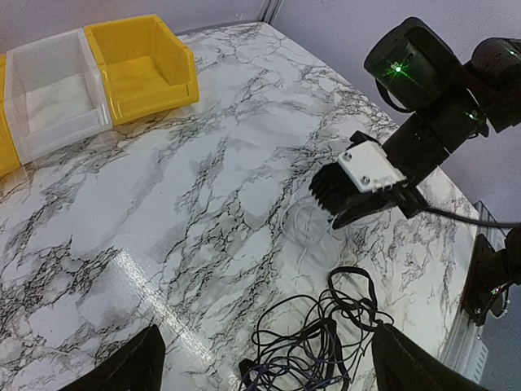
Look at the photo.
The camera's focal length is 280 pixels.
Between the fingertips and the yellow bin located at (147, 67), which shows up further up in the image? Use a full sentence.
In the image, the yellow bin located at (147, 67) appears further up.
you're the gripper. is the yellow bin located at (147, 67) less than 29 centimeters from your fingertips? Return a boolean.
False
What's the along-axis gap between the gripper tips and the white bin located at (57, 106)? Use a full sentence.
Measured along the approach axis, the fingertips are short of the white bin located at (57, 106) by 10.3 inches.
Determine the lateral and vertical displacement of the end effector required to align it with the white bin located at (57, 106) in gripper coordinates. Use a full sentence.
To center the white bin located at (57, 106) on the tool axis, the gripper moves 11.7 inches to the left and 3.4 inches up.
